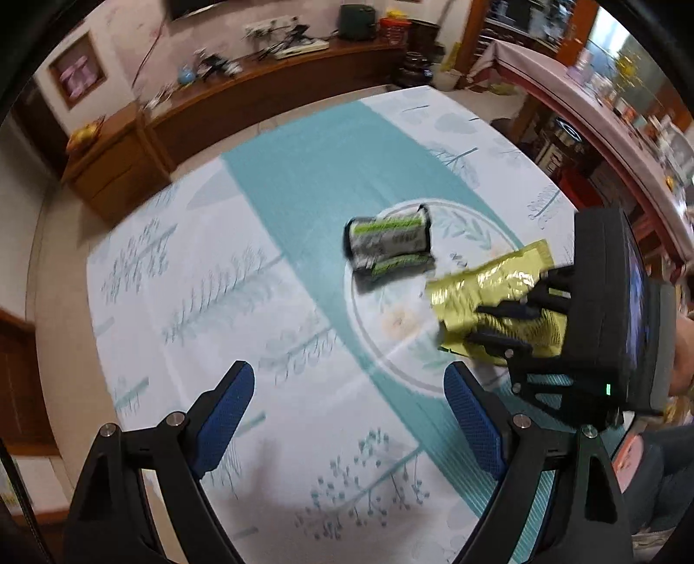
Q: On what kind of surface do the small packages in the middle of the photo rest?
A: They rest on a table covered with a leaf-patterned cloth.
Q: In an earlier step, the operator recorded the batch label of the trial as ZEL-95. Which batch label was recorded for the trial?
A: The batch label was ZEL-95.
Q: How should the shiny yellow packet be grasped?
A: Gently, without crushing or tearing it.
Q: Which one is closer up, the spot at column 308, row 177 or the spot at column 166, row 385?
A: The spot at column 166, row 385
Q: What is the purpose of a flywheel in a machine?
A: A flywheel stores rotational energy and helps keep the machine's speed steady.
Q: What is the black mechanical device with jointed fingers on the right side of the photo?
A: Gripper
Q: Say how far the spot at column 506, row 131 is from the spot at column 410, row 321.
A: 1369 mm
Q: How far off is the green wrapper at column 388, row 247 from whoever took this picture?
A: 224 mm
Q: Is the spot at column 386, row 124 or the spot at column 410, row 321 the nearer one?
A: The spot at column 410, row 321
